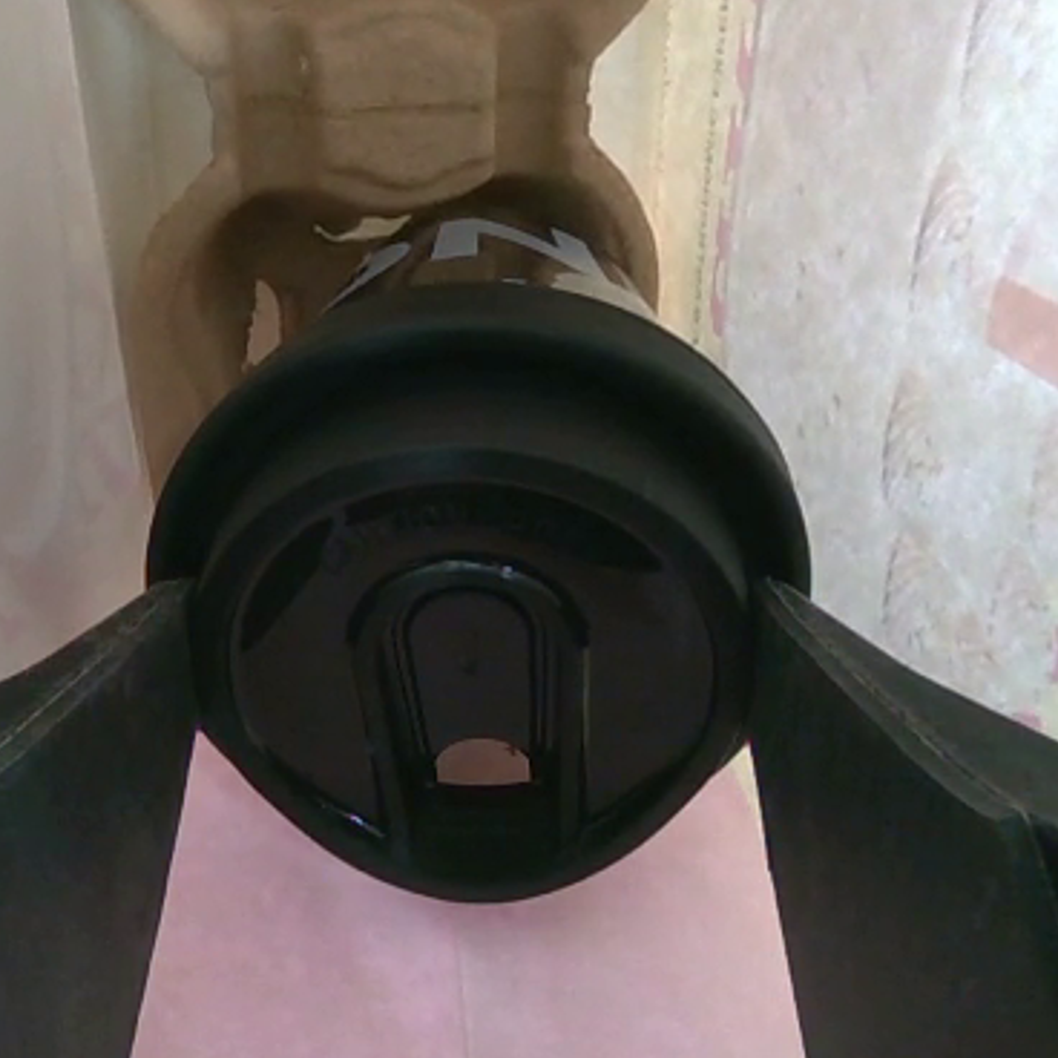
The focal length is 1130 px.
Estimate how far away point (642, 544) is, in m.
0.13
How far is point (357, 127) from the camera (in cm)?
22.2
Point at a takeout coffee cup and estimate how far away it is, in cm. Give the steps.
Position in the image: (478, 533)
Edges: (262, 794), (699, 357)
Apparent size = √((699 − 262)² + (794 − 357)²) = 618 px
Real size ≈ 7.8 cm
Depth = focal length × real size / apparent size = 1130 × 7.8 / 618 = 14.3 cm
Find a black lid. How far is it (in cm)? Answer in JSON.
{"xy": [478, 720], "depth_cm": 14.4}
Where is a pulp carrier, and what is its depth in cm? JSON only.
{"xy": [380, 18], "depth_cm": 21.1}
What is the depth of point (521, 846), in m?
0.15
